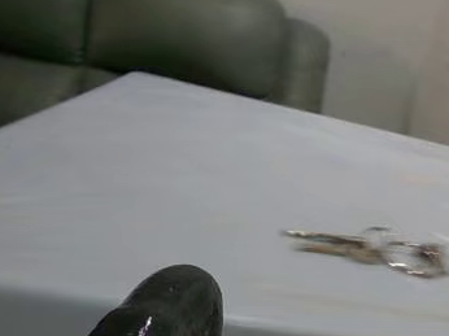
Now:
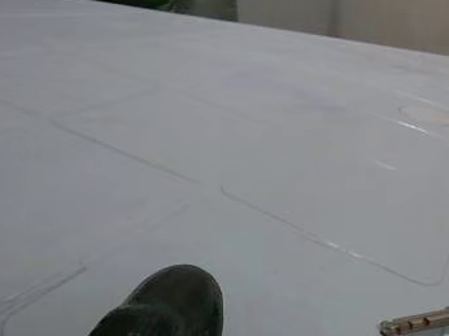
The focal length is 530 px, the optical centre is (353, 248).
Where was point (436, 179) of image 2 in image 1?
[377, 203]
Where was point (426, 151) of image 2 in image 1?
[386, 192]
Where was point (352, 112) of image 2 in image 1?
[350, 167]
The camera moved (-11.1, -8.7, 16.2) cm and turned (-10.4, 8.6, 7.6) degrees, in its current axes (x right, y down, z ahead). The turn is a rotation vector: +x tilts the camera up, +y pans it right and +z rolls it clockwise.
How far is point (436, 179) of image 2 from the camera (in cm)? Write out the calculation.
Same point in image 1: (377, 203)
Lens distortion: small
Corrected for the turn = (377, 203) rotated by (10.4, -8.6, -7.6) degrees = (284, 106)
Disparity in x = 284 − 436 = -152 px
Pixels from centre = 284 − 353 = -69 px
Depth = (focal length × move right − pixels from centre × move ahead) ÷ disparity = (530 × (-11.1) − (-69) × 16.2) ÷ (-152) = (-5883 − (-1117.8)) ÷ (-152) = -4765.2 ÷ (-152) = 31.3 cm
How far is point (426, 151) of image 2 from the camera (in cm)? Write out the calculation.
Same point in image 1: (386, 192)
Lens distortion: small
Corrected for the turn = (386, 192) rotated by (10.4, -8.6, -7.6) degrees = (291, 93)
Disparity in x = 291 − 426 = -135 px
Pixels from centre = 291 − 353 = -62 px
Depth = (focal length × move right − pixels from centre × move ahead) ÷ disparity = (530 × (-11.1) − (-62) × 16.2) ÷ (-135) = (-5883 − (-1004.4)) ÷ (-135) = -4878.6 ÷ (-135) = 36.1 cm
